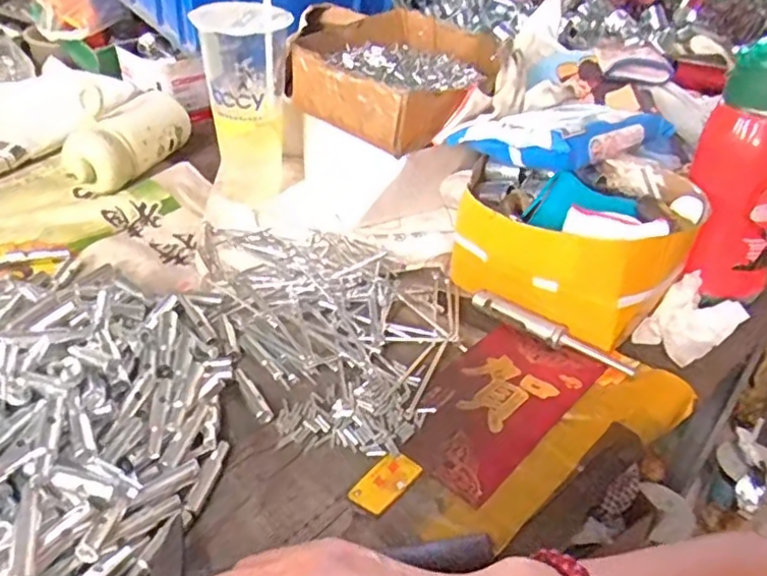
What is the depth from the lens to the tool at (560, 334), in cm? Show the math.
Edges: (473, 295), (634, 375)
Physical size parallel to the image plane: about 13.9 cm
Size in the image = sqrt((634 - 473)^2 + (375 - 295)^2) = 180 px
Focal length: about 630 px
Depth = focal length * physical size / size in the image = 630 * 13.9 / 180 = 48.6 cm
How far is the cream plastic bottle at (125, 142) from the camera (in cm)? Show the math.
Edges: (71, 176), (181, 105)
Physical size parallel to the image plane: about 13.9 cm
Size in the image = sqrt((181 - 71)^2 + (176 - 105)^2) = 131 px
Depth = focal length * physical size / size in the image = 630 * 13.9 / 131 = 66.8 cm
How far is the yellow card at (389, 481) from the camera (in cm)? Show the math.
Edges: (360, 508), (409, 458)
Physical size parallel to the image plane: about 4.3 cm
Size in the image = sqrt((409 - 360)^2 + (508 - 458)^2) = 70 px
Depth = focal length * physical size / size in the image = 630 * 4.3 / 70 = 38.7 cm
